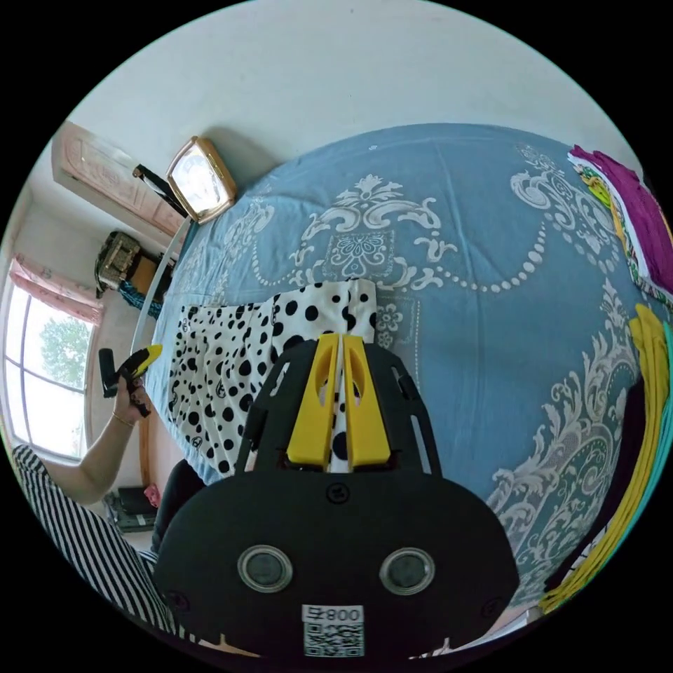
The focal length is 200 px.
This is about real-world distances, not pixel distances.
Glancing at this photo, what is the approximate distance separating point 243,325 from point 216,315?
14.7cm

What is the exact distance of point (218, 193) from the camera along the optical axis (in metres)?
0.675

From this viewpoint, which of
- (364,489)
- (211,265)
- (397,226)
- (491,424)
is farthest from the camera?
(211,265)

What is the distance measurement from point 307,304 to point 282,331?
0.060 m

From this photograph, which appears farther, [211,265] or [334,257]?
[211,265]

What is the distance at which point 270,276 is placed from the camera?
0.411 m

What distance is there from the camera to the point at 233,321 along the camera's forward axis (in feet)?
1.364

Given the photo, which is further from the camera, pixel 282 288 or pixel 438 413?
pixel 282 288

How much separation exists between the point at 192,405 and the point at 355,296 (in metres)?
0.479

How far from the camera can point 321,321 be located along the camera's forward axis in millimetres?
272

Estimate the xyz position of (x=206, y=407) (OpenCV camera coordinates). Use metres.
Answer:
(-0.311, 0.154, 0.382)

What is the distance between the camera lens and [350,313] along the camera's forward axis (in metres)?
0.264

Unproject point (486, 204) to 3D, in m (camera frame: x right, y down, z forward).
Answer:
(0.253, -0.234, 0.227)

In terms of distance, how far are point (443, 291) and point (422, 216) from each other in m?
0.151

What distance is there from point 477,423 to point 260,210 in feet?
2.542

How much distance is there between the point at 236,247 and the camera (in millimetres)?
548

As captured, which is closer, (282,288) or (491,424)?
(491,424)

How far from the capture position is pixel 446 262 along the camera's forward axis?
244 mm

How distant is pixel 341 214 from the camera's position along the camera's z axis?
0.360 metres

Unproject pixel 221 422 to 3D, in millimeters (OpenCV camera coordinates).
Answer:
(-245, 168, 345)

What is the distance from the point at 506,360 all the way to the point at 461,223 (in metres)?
0.220

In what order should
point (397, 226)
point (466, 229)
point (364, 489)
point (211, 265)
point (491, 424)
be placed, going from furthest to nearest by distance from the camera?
point (211, 265) → point (397, 226) → point (466, 229) → point (491, 424) → point (364, 489)

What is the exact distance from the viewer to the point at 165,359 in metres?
0.631
